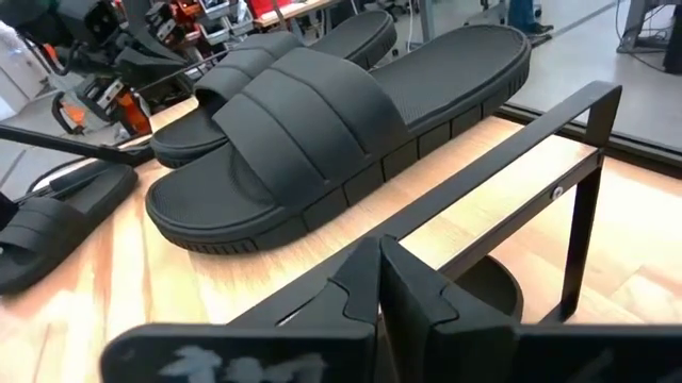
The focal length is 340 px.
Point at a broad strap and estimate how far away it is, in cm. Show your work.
Pixel: (311, 123)
Edge pixels: (251, 168), (372, 78)
Apparent size = sqrt((372 - 251)^2 + (168 - 78)^2) = 151 px
Actual size ≈ 7.3 cm
Distance = focal length * actual size / apparent size = 340 * 7.3 / 151 = 16.4 cm
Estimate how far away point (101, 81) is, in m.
0.438
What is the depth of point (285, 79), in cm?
18.6
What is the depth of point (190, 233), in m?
0.172
